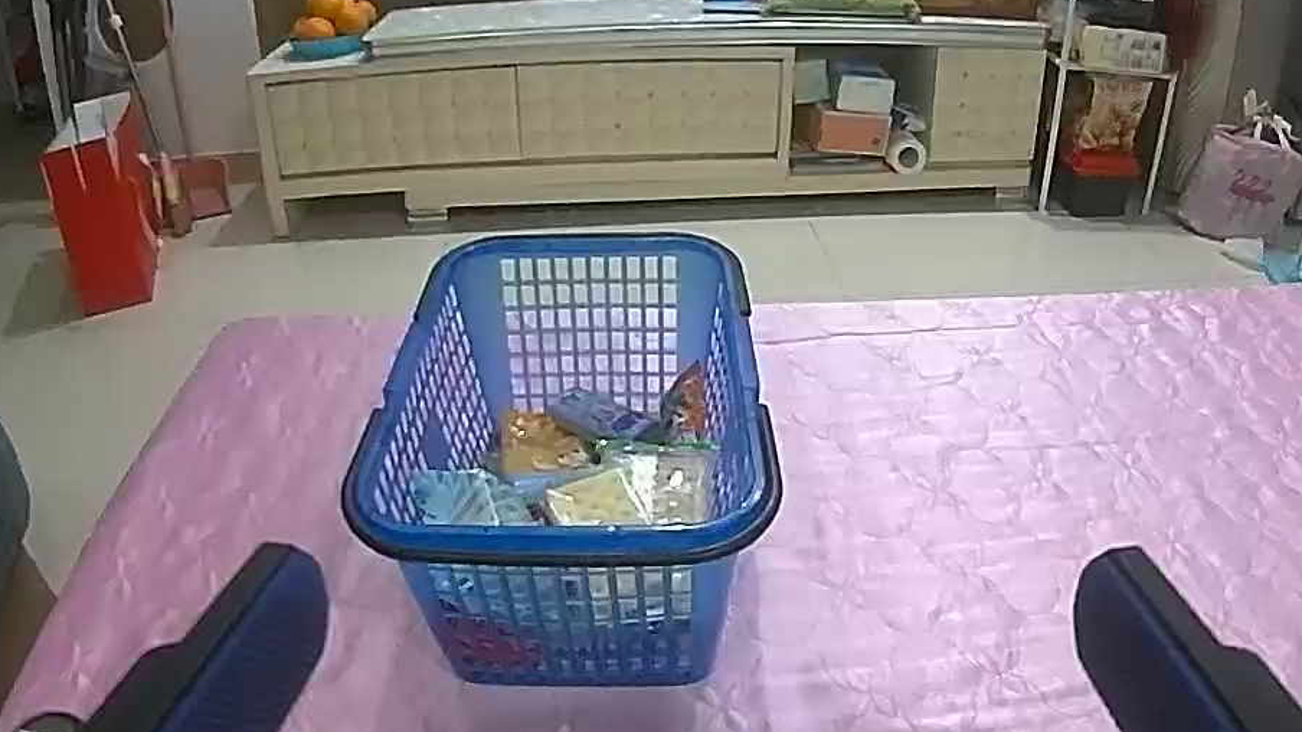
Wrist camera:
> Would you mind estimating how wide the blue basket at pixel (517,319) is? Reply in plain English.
The real width of the blue basket at pixel (517,319) is roughly 178 millimetres.
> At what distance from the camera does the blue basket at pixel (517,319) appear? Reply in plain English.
The estimated depth of the blue basket at pixel (517,319) from the camera is 541 millimetres.
